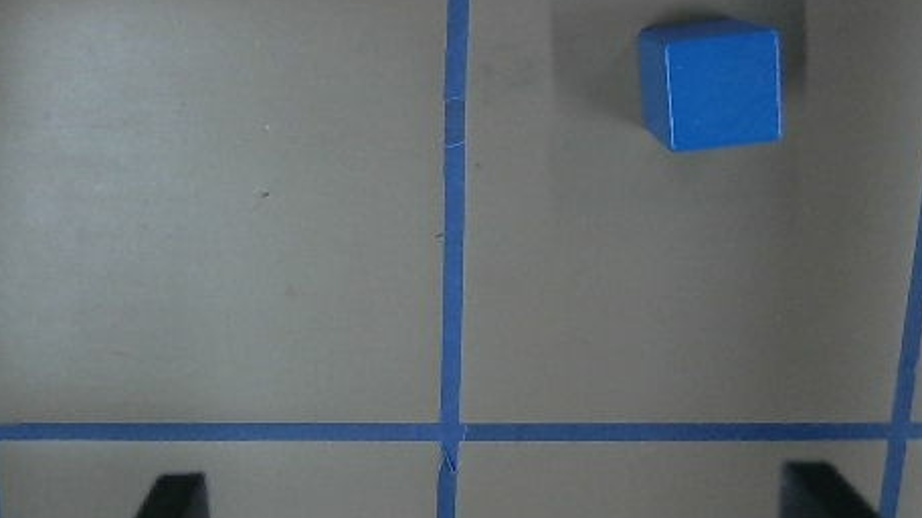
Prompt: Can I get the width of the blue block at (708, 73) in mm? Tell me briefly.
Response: About 62 mm, judging by the image.

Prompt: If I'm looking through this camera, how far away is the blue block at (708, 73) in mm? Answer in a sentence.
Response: The blue block at (708, 73) sits about 405 mm away.

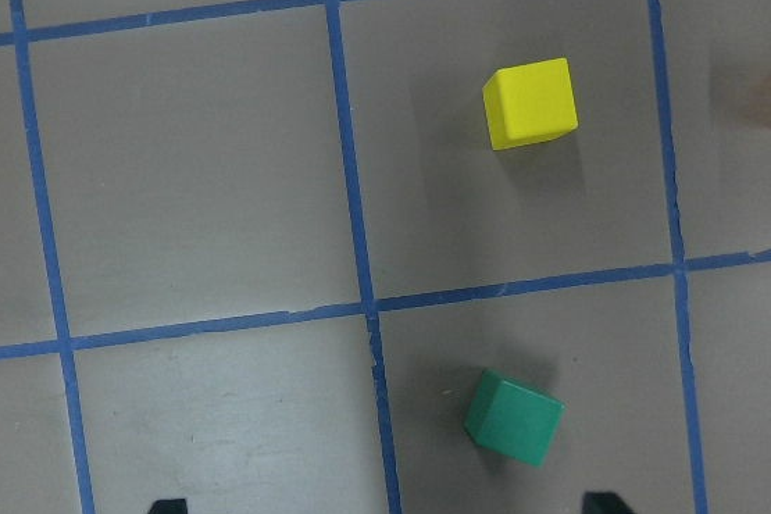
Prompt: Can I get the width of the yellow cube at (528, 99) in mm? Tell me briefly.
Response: About 60 mm, judging by the image.

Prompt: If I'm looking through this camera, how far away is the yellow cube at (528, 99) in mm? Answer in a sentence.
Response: The yellow cube at (528, 99) sits about 447 mm away.

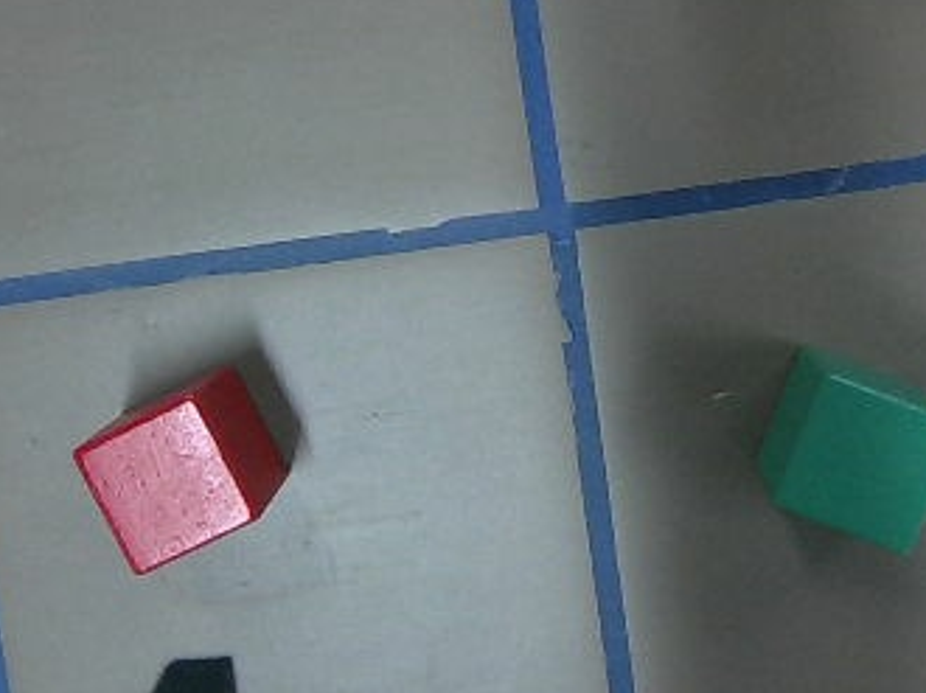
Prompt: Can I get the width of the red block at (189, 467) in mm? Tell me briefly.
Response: About 63 mm, judging by the image.

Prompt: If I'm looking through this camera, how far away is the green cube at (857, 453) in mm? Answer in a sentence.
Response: The green cube at (857, 453) sits about 436 mm away.

